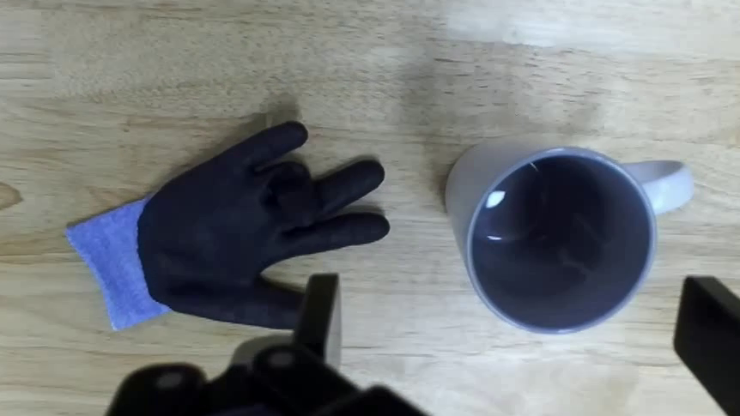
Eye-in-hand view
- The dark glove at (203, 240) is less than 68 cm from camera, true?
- yes
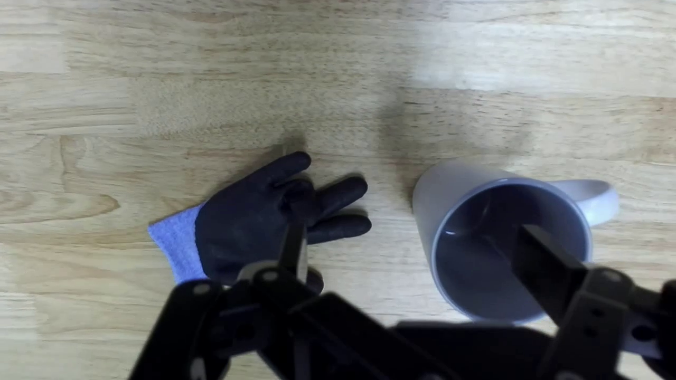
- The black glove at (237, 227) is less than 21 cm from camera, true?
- no
